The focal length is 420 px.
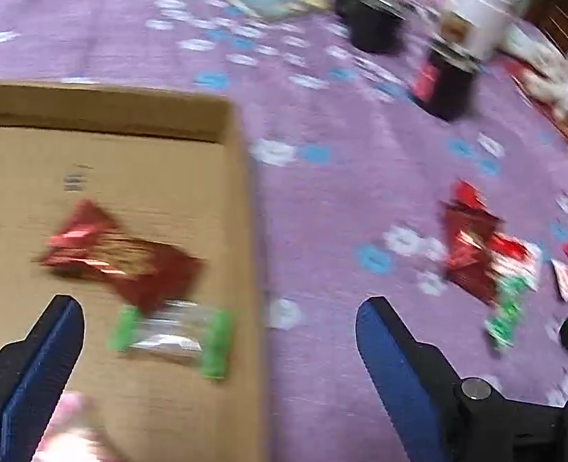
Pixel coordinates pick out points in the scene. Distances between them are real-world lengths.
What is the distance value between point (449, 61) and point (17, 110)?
0.354m

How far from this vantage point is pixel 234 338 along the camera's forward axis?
200 mm

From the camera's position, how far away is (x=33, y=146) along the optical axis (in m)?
0.245

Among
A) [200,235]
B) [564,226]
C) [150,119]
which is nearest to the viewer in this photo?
[200,235]

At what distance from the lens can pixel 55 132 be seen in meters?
0.256

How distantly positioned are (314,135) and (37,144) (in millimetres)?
203

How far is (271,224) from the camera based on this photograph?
0.863 ft

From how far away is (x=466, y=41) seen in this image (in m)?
0.334

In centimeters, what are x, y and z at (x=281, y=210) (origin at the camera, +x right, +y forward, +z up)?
(-0.2, 27.1, 1.3)

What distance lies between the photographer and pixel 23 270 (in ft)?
0.649

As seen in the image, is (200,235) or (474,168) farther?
(474,168)

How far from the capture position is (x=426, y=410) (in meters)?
0.078

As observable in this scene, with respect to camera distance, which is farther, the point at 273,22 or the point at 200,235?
the point at 273,22

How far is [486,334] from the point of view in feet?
0.837

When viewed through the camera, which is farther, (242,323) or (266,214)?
(266,214)

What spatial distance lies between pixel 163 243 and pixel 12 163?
4.89 inches

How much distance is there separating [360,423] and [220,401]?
0.245 ft

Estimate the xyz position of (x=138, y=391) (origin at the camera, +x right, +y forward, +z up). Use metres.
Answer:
(-0.067, 0.183, -0.078)

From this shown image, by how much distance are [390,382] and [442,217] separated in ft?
0.759

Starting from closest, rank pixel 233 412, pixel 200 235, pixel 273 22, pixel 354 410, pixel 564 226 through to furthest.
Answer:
1. pixel 233 412
2. pixel 354 410
3. pixel 200 235
4. pixel 564 226
5. pixel 273 22

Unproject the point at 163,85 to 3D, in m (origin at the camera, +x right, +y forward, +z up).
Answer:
(-0.094, 0.310, 0.115)

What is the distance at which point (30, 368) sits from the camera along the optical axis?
7.6 cm

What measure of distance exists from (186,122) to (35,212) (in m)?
0.116
